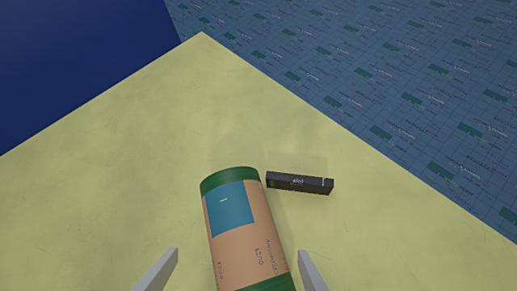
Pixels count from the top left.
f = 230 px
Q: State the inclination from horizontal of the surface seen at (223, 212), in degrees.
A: 16
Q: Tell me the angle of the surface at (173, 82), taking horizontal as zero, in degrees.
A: 0
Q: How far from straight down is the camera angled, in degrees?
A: 29
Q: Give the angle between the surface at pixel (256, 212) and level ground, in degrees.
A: 36
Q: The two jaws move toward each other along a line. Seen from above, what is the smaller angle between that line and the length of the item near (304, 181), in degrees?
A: 8
